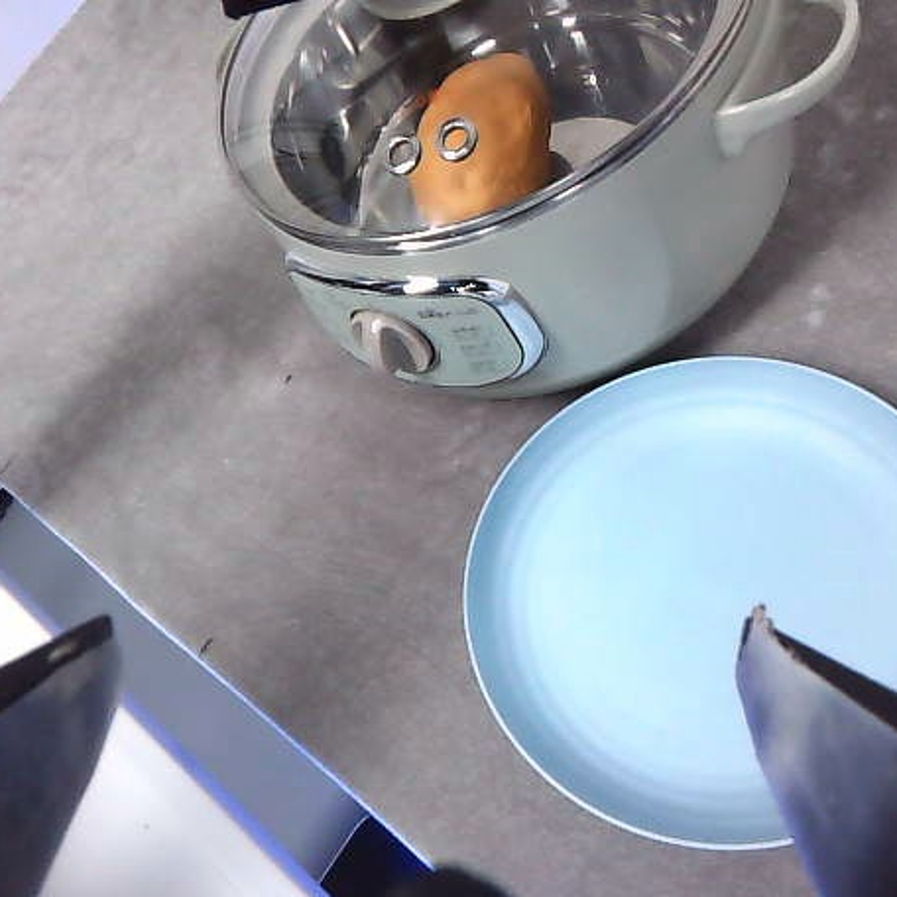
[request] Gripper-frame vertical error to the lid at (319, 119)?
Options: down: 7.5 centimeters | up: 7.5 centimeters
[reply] up: 7.5 centimeters
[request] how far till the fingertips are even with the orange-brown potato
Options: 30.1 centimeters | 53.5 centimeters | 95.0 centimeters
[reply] 30.1 centimeters
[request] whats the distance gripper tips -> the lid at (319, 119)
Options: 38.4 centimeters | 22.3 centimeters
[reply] 38.4 centimeters
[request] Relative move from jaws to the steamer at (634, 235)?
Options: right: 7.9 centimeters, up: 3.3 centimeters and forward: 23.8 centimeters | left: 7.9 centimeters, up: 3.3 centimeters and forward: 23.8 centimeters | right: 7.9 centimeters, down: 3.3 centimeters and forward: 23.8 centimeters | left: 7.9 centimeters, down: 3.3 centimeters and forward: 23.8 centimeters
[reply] right: 7.9 centimeters, up: 3.3 centimeters and forward: 23.8 centimeters
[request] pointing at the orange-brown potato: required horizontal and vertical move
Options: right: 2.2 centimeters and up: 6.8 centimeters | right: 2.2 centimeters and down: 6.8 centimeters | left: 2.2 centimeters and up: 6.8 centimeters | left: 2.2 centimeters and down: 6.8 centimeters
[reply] right: 2.2 centimeters and up: 6.8 centimeters
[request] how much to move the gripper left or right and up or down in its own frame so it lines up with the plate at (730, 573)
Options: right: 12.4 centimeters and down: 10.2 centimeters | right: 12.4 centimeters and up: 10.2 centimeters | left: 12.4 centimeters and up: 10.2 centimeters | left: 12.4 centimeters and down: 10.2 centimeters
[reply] right: 12.4 centimeters and down: 10.2 centimeters
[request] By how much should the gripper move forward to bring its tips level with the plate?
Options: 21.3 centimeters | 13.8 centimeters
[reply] 21.3 centimeters
